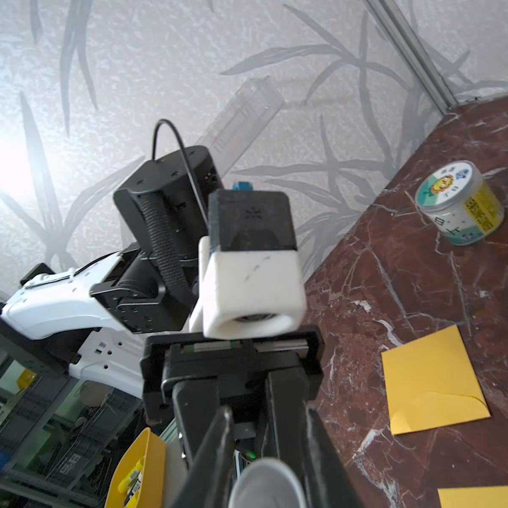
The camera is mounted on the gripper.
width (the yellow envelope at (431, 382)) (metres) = 0.107
